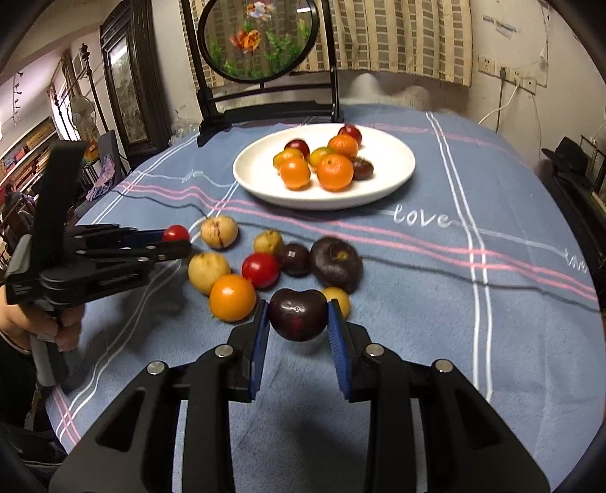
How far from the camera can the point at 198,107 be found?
1214 mm

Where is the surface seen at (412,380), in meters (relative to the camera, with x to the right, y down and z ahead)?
(0.038, 0.045, 0.063)

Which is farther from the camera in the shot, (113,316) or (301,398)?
(113,316)

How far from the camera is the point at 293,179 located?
272 millimetres

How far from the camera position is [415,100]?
2.690ft

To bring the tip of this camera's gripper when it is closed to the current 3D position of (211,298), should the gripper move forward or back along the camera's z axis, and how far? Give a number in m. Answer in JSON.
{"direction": "forward", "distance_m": 0.039}

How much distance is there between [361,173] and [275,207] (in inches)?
4.57

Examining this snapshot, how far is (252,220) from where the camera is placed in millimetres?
261

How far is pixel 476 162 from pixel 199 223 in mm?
434

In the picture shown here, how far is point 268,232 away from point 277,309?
112 millimetres

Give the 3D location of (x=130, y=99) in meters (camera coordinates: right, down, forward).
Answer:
(-1.196, -1.043, 1.053)

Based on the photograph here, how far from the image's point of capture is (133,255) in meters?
0.14

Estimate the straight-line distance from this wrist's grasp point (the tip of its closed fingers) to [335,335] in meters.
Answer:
0.04

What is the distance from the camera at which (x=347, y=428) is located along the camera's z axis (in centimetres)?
11.1

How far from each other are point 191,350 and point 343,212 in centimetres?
20.2

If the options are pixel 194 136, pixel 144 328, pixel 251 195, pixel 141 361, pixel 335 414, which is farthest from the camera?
pixel 194 136

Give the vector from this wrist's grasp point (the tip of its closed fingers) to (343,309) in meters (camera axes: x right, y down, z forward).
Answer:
(0.029, 0.007, 0.029)

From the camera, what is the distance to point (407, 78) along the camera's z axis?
2.488 ft

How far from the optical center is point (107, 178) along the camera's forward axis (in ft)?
4.61

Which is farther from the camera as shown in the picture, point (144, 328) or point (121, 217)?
point (121, 217)

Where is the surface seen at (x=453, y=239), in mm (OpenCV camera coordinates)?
(152, -8, 195)

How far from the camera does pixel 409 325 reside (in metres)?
0.15

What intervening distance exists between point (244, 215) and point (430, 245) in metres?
0.21

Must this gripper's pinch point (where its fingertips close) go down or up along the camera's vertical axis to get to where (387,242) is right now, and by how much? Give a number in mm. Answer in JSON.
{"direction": "up", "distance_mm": 41}

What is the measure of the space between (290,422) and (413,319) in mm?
115

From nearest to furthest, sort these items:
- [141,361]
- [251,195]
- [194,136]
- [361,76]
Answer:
1. [141,361]
2. [251,195]
3. [194,136]
4. [361,76]
